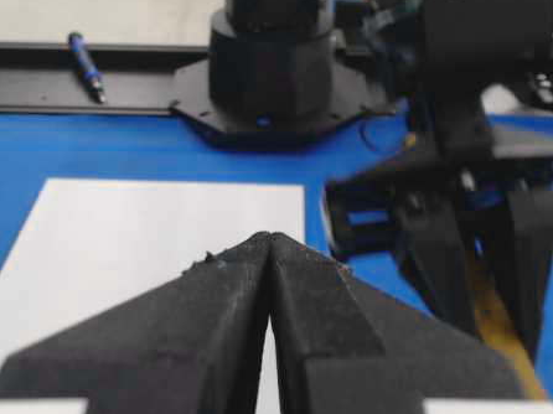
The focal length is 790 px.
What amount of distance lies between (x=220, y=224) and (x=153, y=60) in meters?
0.333

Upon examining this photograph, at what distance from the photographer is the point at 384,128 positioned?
2.594ft

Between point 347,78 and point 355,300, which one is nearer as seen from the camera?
point 355,300

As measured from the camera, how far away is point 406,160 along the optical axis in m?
0.362

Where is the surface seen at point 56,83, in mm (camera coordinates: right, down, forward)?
(-241, -135, 863)

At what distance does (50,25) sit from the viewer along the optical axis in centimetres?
257.7

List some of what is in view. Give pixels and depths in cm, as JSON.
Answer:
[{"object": "blue pen", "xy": [86, 66], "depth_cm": 87.1}]

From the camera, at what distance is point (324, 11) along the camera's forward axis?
728 mm

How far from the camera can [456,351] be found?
0.067 metres

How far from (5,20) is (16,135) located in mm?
2036

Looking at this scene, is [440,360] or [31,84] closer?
[440,360]

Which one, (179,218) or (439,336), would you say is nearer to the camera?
(439,336)

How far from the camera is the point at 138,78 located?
2.880ft

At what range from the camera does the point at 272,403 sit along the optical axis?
47.7 cm

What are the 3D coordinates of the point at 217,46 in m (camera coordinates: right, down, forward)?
(-0.055, -0.150, 0.739)

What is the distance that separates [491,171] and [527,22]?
66 mm

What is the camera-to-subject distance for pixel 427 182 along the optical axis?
0.362 meters
